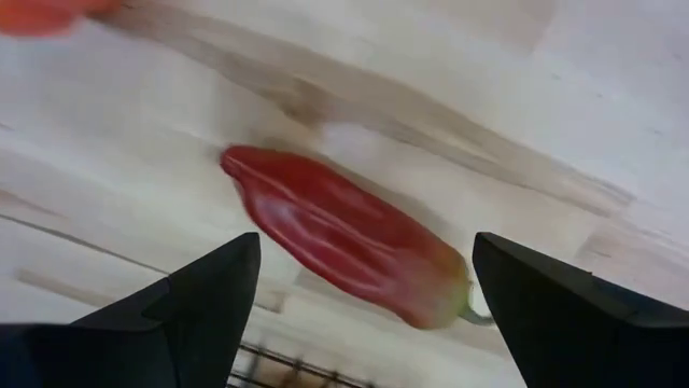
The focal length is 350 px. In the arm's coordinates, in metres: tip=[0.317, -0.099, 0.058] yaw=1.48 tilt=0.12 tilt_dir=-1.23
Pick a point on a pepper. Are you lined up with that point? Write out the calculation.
Pepper: at (352, 238)
Spot straight below the gripper: (379, 176)
Offset right in the image ≈ -0.011 m
Offset up in the image ≈ -0.016 m
Image right, in the arm's axes = (cos(yaw), sin(yaw)) = (cos(1.48), sin(1.48)) = (0.091, 0.996)
Image up, in the arm's axes = (-sin(yaw), cos(yaw)) = (-0.996, 0.091)
Move = offset right * image right + offset up * image up = -0.011 * (0.091, 0.996) + (-0.016) * (-0.996, 0.091) = (0.015, -0.012) m
Target = tip + move = (0.317, -0.099) + (0.015, -0.012) = (0.332, -0.111) m
Distance to move = sqrt(0.015^2 + (-0.012)^2) = 0.019 m
Lined up (within 0.02 m)? 0.019 < 0.02, so yes
